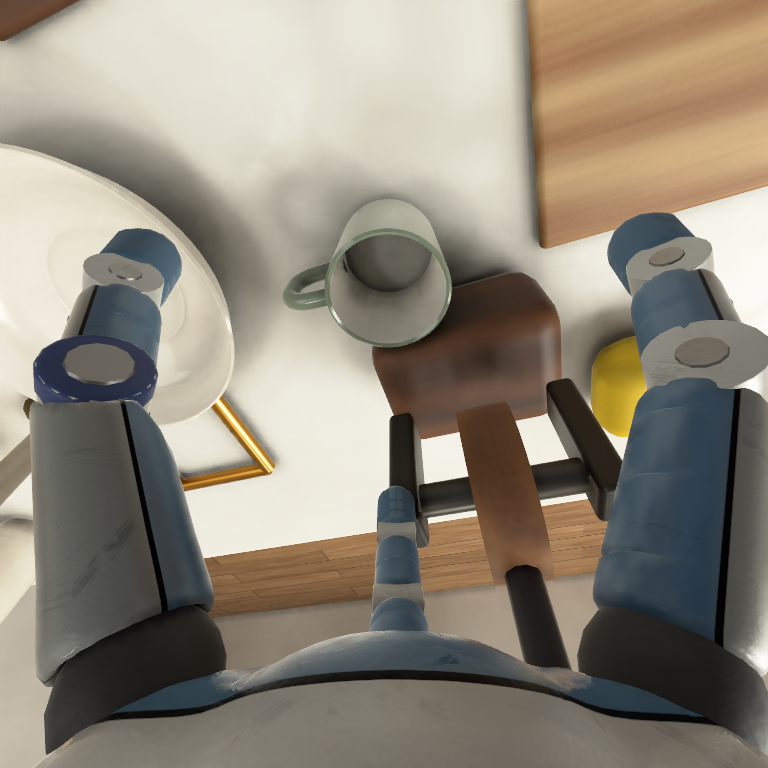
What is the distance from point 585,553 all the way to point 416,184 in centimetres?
233.7

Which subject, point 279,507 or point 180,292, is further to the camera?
point 279,507

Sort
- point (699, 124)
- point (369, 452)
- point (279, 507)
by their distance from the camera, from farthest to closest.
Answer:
point (279, 507) > point (369, 452) > point (699, 124)

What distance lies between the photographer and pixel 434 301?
0.24 m

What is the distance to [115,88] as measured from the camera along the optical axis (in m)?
0.22

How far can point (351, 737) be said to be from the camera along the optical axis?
0.02 meters

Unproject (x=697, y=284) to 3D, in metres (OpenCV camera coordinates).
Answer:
(0.064, -0.020, 0.076)

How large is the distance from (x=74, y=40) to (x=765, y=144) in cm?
40.9

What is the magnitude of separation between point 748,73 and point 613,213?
0.283 ft

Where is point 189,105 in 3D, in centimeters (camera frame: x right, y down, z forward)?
(-11.8, -16.9, 22.6)

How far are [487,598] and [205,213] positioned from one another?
253.8 centimetres

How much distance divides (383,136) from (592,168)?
13.4cm

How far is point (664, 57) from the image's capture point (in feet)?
0.66

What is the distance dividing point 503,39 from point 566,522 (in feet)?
6.69

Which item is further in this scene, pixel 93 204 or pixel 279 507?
pixel 279 507

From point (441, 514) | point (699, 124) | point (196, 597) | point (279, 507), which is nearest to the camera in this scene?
point (196, 597)

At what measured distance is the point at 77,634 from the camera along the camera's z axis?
4.3 centimetres

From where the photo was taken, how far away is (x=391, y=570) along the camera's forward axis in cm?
13.8

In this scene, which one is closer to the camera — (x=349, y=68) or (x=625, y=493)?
(x=625, y=493)

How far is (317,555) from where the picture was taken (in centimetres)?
208.5

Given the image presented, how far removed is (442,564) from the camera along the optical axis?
2.13 metres

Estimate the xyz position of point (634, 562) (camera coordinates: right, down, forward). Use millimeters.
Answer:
(33, 23, 49)

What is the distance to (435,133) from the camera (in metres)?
0.23
